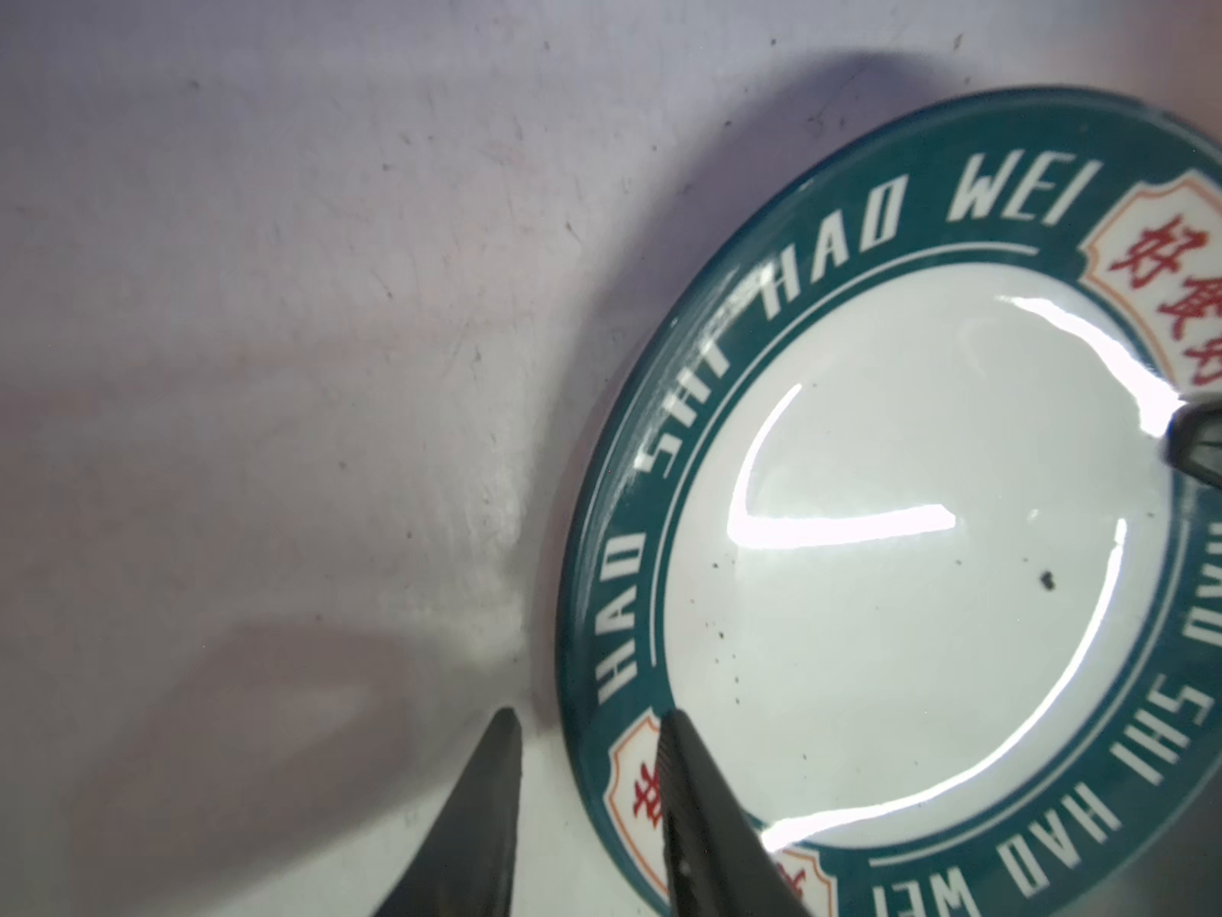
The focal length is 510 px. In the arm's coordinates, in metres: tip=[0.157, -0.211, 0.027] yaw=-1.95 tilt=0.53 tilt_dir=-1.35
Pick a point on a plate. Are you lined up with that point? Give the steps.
Plate: at (961, 625)
Where the gripper would land: (570, 724)
Offset right in the image ≈ 0.113 m
Offset up in the image ≈ -0.001 m
Image right, in the arm's axes = (cos(yaw), sin(yaw)) = (cos(-1.95), sin(-1.95)) = (-0.370, -0.929)
Image up, in the arm's axes = (-sin(yaw), cos(yaw)) = (0.929, -0.370)
Move = offset right · image right + offset up · image up = 0.113 · (-0.370, -0.929) + (-0.001) · (0.929, -0.370) = (-0.043, -0.105) m
Target = tip + move = (0.157, -0.211) + (-0.043, -0.105) = (0.114, -0.316) m
Length of the move = √((-0.043)² + (-0.105)²) = 0.113 m
Lined up (within 0.02 m)? 0.113 ≥ 0.02, so no
